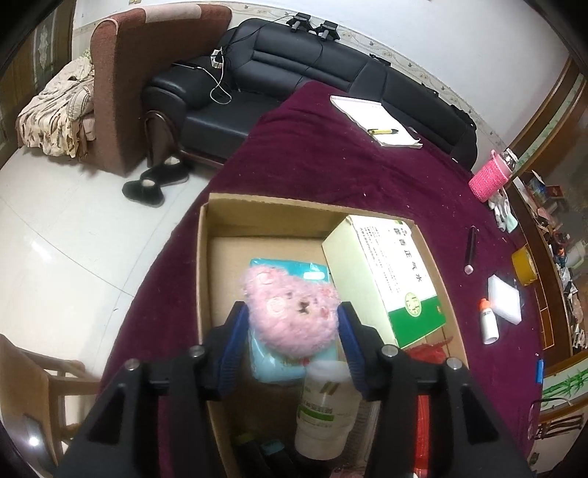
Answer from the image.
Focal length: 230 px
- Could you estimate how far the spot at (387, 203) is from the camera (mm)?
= 276
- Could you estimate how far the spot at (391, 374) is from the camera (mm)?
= 63
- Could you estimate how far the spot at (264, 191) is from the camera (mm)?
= 209
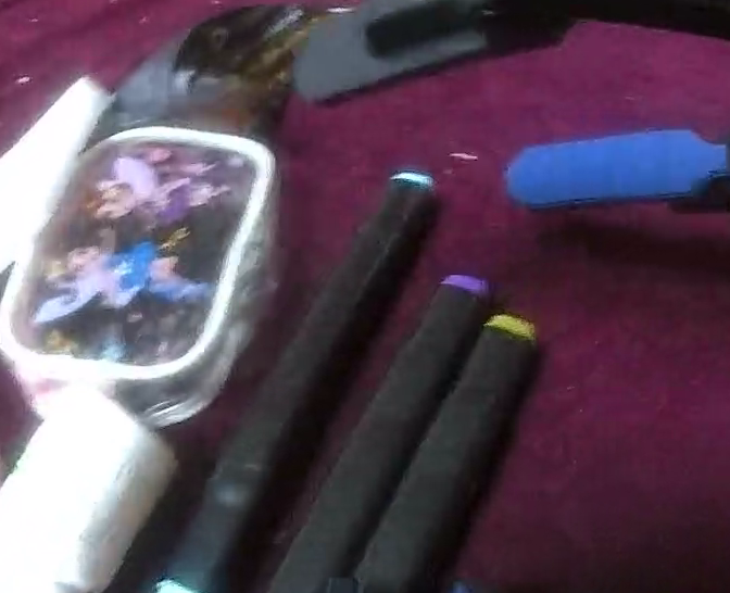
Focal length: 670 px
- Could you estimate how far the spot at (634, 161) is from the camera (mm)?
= 161
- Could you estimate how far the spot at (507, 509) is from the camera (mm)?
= 149
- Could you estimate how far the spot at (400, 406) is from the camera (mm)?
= 157
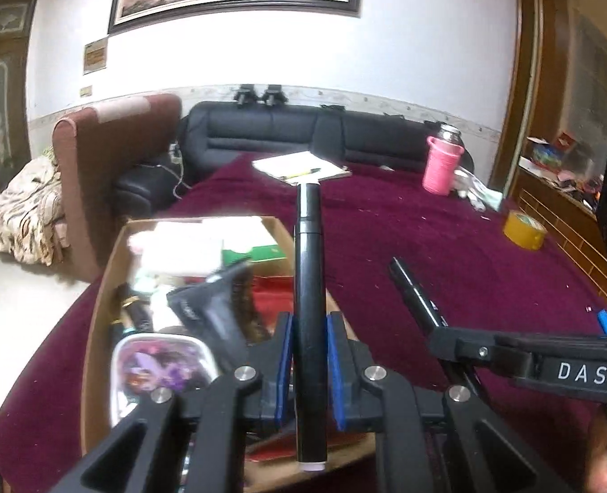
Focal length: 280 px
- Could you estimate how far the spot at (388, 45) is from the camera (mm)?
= 1370
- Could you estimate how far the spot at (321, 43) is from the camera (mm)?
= 1403
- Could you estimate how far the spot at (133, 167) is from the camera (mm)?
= 1245
